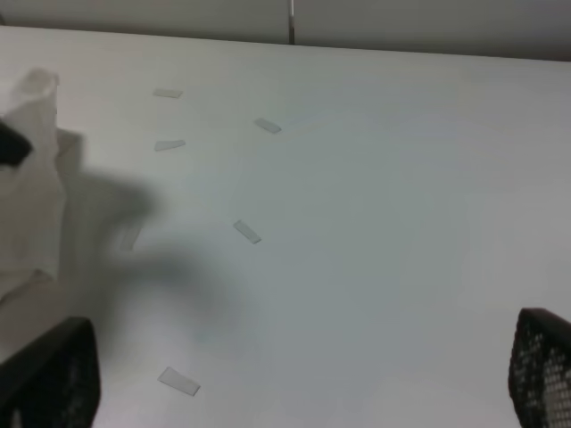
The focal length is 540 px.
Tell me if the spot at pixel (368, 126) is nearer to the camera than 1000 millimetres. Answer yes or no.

Yes

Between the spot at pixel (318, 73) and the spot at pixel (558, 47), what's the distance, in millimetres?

That's roughly 282 millimetres.

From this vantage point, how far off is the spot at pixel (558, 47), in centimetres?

63.8 centimetres or so.

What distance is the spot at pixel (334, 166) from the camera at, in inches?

I'd say 19.7 inches.

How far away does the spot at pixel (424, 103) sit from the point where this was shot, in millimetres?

Roughly 576 millimetres.

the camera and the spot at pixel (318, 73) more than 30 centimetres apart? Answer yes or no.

Yes

